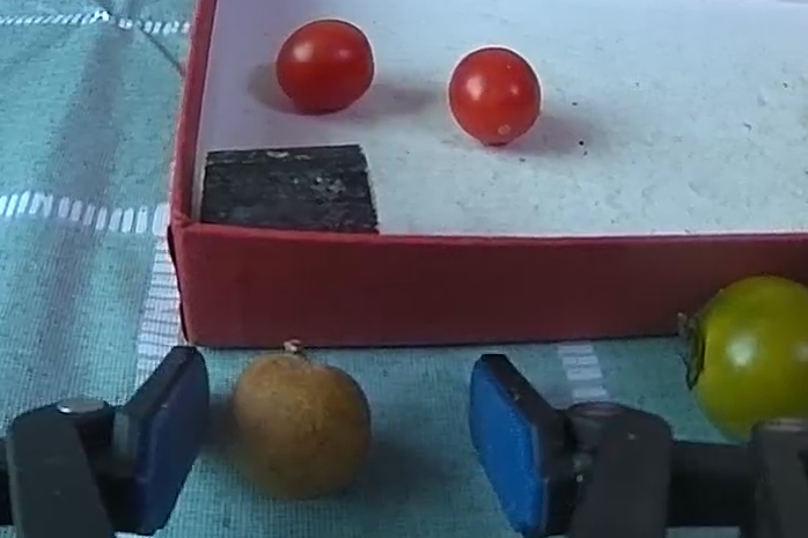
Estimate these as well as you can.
Of right or left, which half of the picture contains the part of the shallow red-rimmed white box at (687, 156)?
A. right
B. left
Answer: A
Would tapping the shallow red-rimmed white box at (687, 156) from the right move it closer to the middle of the image?
A. yes
B. no
Answer: A
